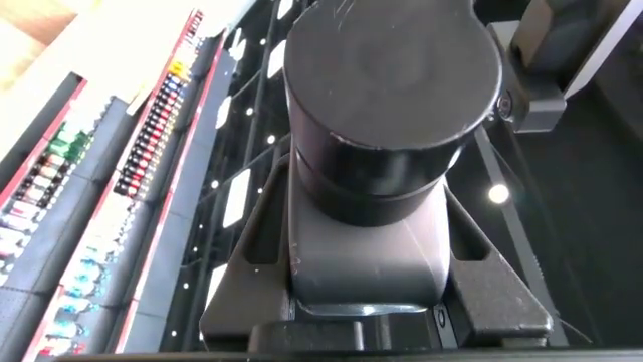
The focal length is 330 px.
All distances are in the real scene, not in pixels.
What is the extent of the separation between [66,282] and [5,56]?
1.979m

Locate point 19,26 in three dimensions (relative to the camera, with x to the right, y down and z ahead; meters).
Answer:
(-0.718, -0.363, 0.769)

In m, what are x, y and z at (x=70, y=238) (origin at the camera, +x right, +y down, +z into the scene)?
(-1.761, 0.417, 2.264)

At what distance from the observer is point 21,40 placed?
2.508 ft

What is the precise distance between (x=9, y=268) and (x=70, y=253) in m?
0.325

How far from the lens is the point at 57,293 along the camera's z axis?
2.085 m

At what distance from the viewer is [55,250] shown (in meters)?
2.181

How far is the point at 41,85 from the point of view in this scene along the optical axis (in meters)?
0.601

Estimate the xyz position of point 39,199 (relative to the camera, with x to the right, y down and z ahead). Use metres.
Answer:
(-1.832, 0.131, 2.094)

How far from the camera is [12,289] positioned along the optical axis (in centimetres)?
196.3

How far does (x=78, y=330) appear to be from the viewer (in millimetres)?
2159

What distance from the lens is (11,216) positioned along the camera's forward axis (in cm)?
194.8

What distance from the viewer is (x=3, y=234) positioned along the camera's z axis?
1876 mm

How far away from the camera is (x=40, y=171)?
2127 mm
